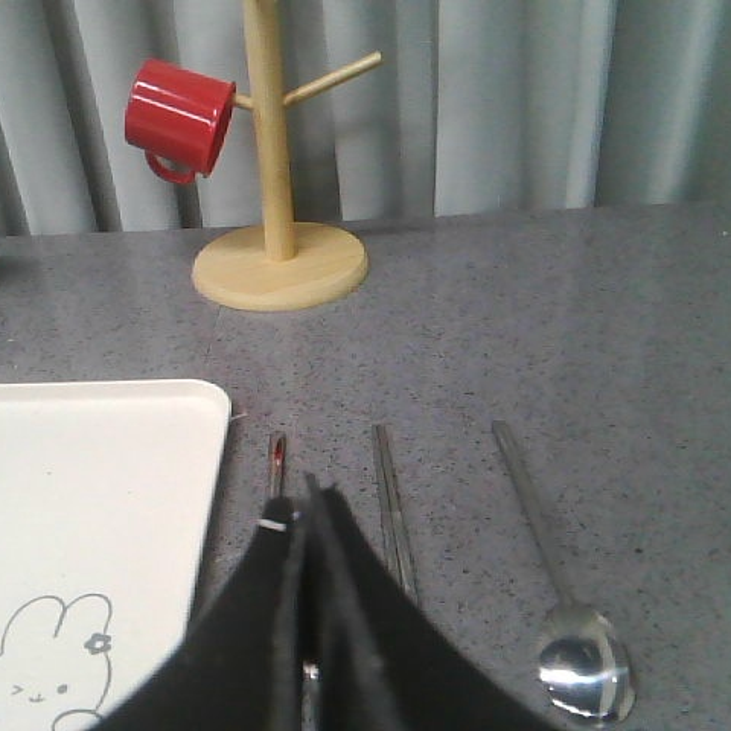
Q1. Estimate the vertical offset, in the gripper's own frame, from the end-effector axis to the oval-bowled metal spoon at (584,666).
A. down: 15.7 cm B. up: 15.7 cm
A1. A.

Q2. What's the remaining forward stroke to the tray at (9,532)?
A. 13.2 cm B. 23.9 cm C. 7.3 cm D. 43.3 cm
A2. B.

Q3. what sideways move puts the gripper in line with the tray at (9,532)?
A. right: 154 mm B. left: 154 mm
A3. B.

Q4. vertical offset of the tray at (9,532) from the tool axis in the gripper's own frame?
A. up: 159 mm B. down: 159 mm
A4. B.

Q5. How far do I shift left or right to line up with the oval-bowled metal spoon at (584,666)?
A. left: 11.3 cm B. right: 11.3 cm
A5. B.

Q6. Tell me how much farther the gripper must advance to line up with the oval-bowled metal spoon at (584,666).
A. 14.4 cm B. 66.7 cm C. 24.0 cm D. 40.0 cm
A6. A.

